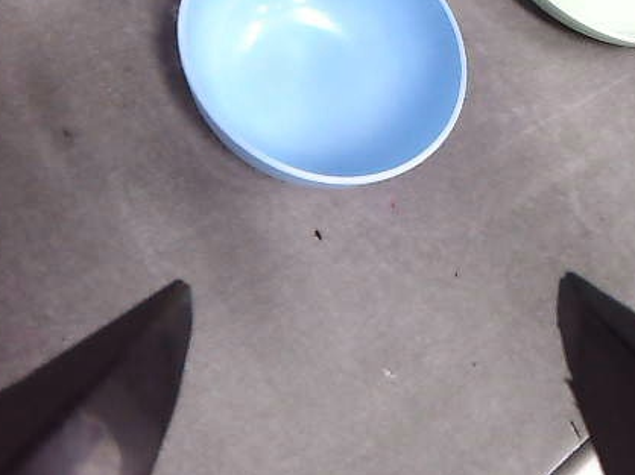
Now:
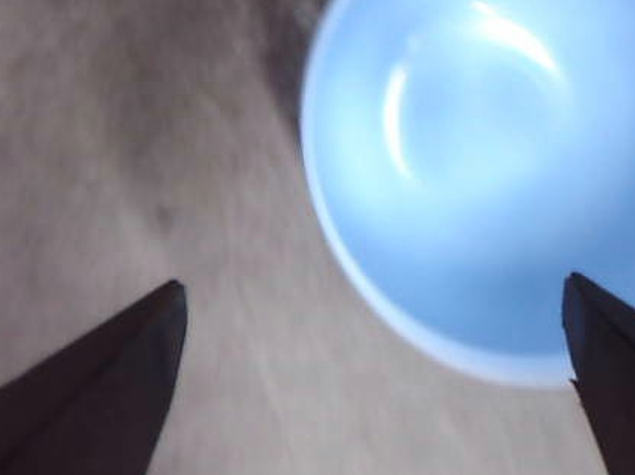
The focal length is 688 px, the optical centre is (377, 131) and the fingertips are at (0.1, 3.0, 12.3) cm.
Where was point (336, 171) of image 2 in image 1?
[204, 79]
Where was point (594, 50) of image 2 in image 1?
[371, 28]
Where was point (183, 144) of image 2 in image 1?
[85, 89]
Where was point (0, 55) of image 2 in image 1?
out of view
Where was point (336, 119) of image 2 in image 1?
[201, 48]
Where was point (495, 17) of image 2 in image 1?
[309, 5]
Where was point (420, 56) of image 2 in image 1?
[258, 24]
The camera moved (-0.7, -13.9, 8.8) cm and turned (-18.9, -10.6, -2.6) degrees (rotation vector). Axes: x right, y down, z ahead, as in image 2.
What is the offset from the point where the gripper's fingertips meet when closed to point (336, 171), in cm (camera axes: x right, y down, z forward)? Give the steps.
Match in image 1: (204, 79)
Lens distortion: small
With the camera's turn undone = (204, 79) rotated by (18.9, 10.6, 2.6) degrees = (335, -165)
Shift in y = -165 − 171 = -336 px
Pixels from centre = -165 − 131 = -296 px
Depth = (focal length × move down − pixels from centre × move ahead) / shift = (688 × (-13.9) − (-296) × 8.8) / (-336) = (-9563.2 − (-2604.8)) / (-336) = -6958.4 / (-336) = 20.7 cm
Right of the camera = (x − centre x) × depth / focal length = (336 − 377) × 20.7 / 688 = -1.2 cm
Down from the camera = (y − centre y) × depth / focal length = (171 − 131) × 20.7 / 688 = 1.2 cm
Offset = (right, down, depth) − fingertips = (-1.2, 1.2, 20.7) − (0.1, 3.0, 12.3) = (-1.3, -1.8, 8.4) cm
Between the fingers? no
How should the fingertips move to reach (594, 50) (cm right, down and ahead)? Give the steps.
Match in image 1: (371, 28)
Lens distortion: small
With the camera's turn undone = (371, 28) rotated by (18.9, 10.6, 2.6) degrees = (519, -228)
Shift in y = -228 − 50 = -278 px
Pixels from centre = -228 − 131 = -359 px
Depth = (focal length × move down − pixels from centre × move ahead) / shift = (688 × (-13.9) − (-359) × 8.8) / (-278) = (-9563.2 − (-3159.2)) / (-278) = -6404 / (-278) = 23.0 cm
Right of the camera = (x − centre x) × depth / focal length = (594 − 377) × 23.0 / 688 = 7.3 cm
Down from the camera = (y − centre y) × depth / focal length = (50 − 131) × 23.0 / 688 = -2.7 cm
Offset = (right, down, depth) − fingertips = (7.3, -2.7, 23.0) − (0.1, 3.0, 12.3) = (7.2, -5.7, 10.7) cm
Between the fingers? no
